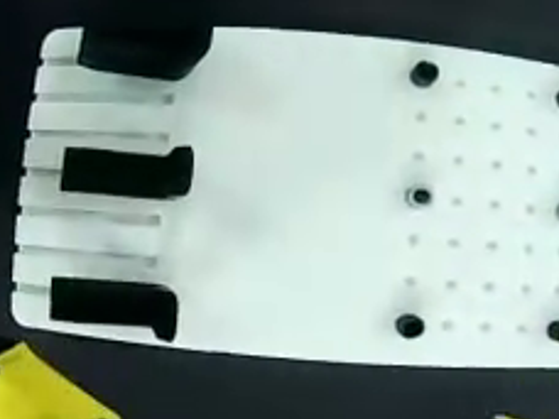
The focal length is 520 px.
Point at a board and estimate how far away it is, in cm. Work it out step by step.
Pixel: (300, 202)
Edge pixels: (295, 358), (320, 33)
Apparent span = sqrt((320 - 295)**2 + (358 - 33)**2) = 326 px
Real span ~ 15.7 cm
Depth = focal length * real span / apparent span = 520 * 15.7 / 326 = 25.0 cm
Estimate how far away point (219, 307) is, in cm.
23.8
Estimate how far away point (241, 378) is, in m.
0.243
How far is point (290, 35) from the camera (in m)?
0.239
